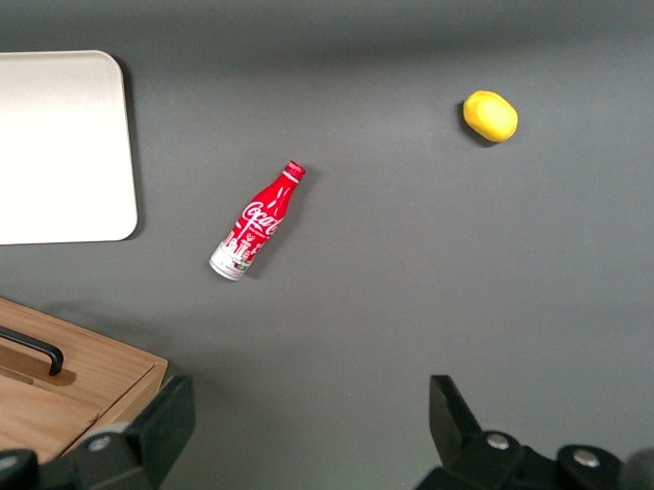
1. How far does the black handle at pixel 35,343 sit from the spot at 75,215 (millimetres)? A rough figure will do. Just the number.
198
2. From this vantage point, how far off is the black handle at pixel 35,343 (millimetres)? A rough figure will do. Just the number.
507
3. At what distance from the camera does the spot at 81,474 appear (millimetres)? A rough figure will do. Just the number.
85
